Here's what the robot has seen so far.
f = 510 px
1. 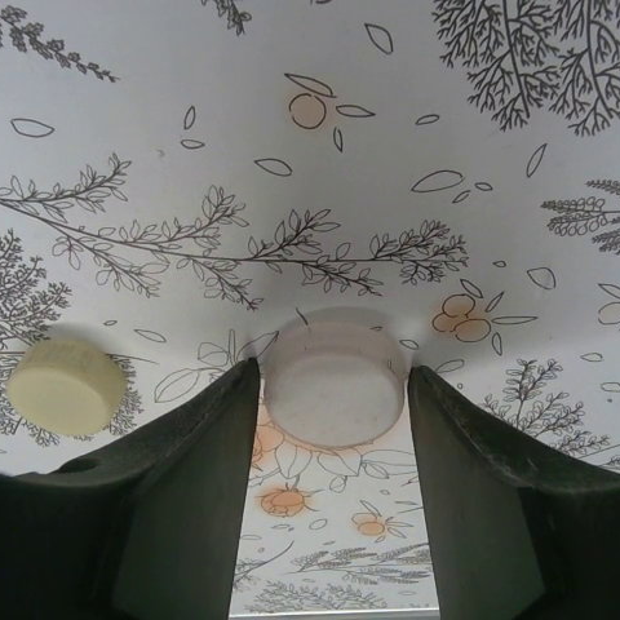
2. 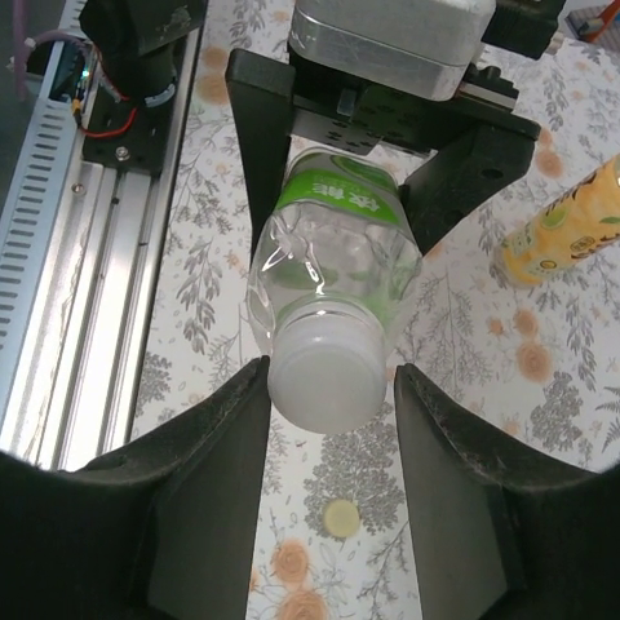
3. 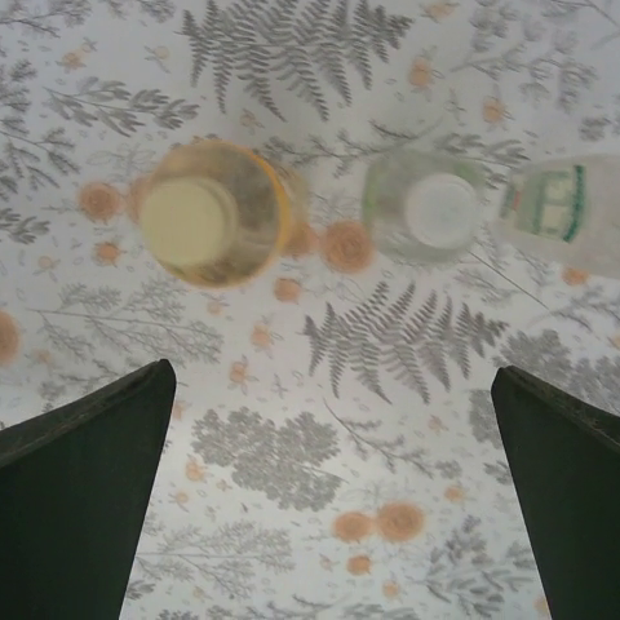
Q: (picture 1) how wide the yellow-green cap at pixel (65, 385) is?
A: My estimate is 3.0 cm.
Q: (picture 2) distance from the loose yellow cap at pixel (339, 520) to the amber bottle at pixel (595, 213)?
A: 33.3 cm
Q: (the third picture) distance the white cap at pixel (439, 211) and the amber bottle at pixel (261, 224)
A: ~7.9 cm
